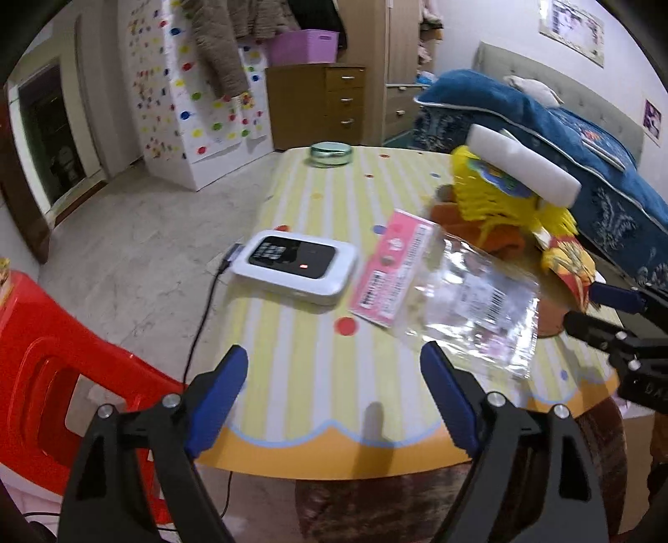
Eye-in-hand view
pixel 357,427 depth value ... 13.1 cm
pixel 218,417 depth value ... 7.6 cm
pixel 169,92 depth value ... 79.0 cm
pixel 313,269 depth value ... 18.9 cm
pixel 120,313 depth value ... 69.1 cm
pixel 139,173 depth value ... 161.9 cm
